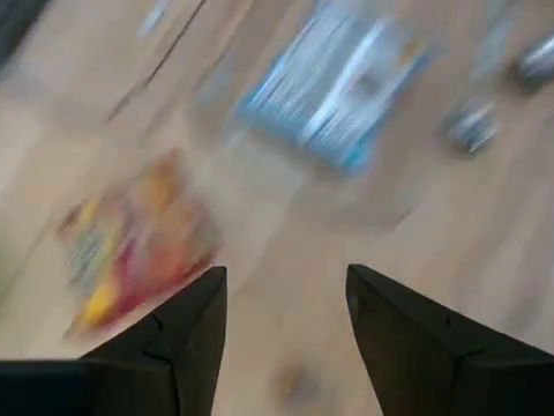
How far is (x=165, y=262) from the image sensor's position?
0.245 meters

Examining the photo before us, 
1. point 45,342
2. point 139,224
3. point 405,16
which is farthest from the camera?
point 405,16

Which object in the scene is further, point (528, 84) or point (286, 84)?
point (528, 84)

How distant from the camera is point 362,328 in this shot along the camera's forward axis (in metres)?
0.095

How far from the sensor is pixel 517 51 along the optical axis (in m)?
0.385

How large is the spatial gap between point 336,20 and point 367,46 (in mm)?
35

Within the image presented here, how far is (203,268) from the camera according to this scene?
0.253 m

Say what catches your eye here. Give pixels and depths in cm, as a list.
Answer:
- red-yellow noodle pack [137, 247]: 25.2 cm

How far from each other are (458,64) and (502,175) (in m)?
0.116

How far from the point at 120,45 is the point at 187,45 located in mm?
63

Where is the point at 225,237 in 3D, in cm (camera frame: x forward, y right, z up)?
(34.1, -4.8, -2.7)

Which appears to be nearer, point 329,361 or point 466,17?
point 329,361

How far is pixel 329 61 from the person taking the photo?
32.0 centimetres

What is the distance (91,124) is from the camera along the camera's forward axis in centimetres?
33.4

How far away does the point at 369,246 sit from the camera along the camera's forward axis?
35.6 centimetres

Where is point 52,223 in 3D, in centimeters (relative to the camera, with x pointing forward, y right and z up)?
(32.4, -20.5, -1.4)

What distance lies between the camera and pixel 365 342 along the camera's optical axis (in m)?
0.094

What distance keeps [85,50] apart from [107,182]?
126 millimetres
